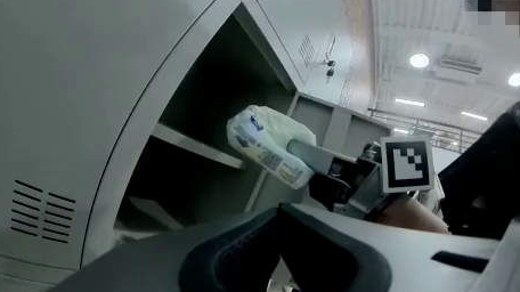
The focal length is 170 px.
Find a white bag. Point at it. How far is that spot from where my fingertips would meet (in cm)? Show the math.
Where the fingertips would meet: at (290, 203), depth ≈ 11.0 cm
White bag: at (260, 132), depth ≈ 24.0 cm
Ahead = object depth - fingertip depth = 24.0 - 11.0 = 13.0 cm
Right of the fingertips ≈ -3.4 cm
Down from the fingertips ≈ -4.2 cm
Total distance = sqrt(ahead^2 + right^2 + down^2) = sqrt(13.0^2 + (-3.4)^2 + (-4.2)^2) = 14.1 cm
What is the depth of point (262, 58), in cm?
33.5
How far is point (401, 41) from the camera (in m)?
3.651
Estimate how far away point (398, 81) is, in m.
4.846
